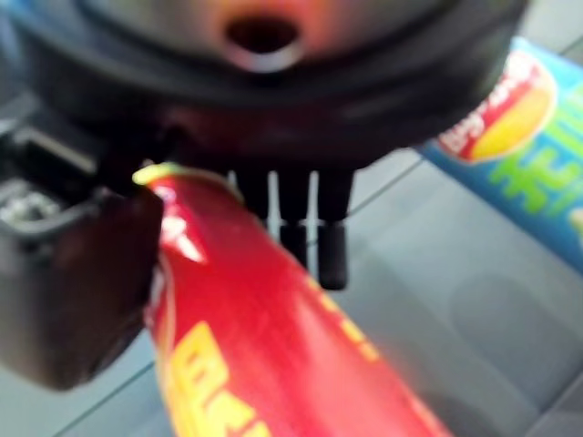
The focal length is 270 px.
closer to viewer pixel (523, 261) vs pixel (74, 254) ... pixel (74, 254)
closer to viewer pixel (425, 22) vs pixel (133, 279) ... pixel (425, 22)
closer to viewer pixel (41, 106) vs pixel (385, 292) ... pixel (41, 106)
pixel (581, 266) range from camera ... 109 mm
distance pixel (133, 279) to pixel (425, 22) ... 83 mm
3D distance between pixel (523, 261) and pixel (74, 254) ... 272 mm
